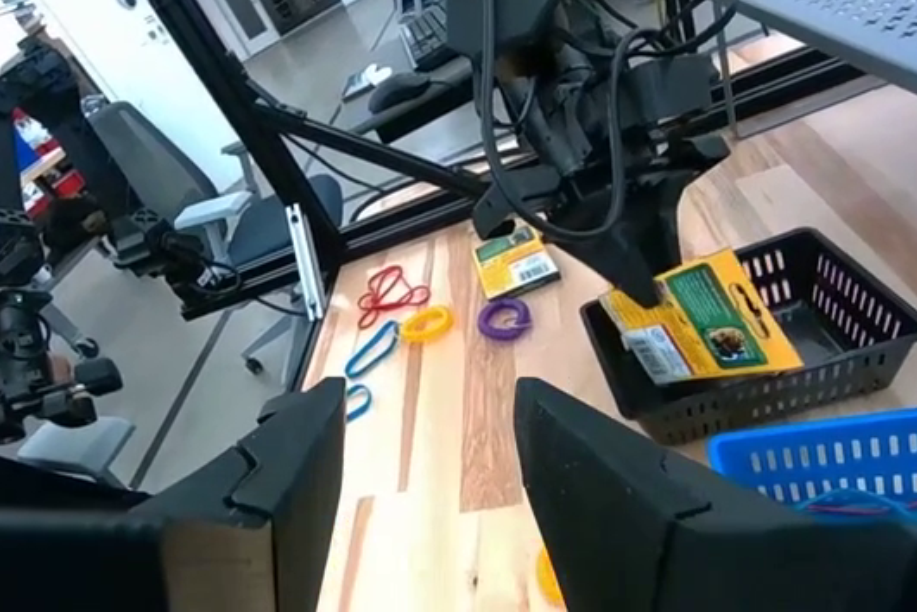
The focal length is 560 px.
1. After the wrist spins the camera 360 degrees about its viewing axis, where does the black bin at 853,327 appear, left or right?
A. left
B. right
B
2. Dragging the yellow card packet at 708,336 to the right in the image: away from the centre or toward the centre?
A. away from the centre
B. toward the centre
A
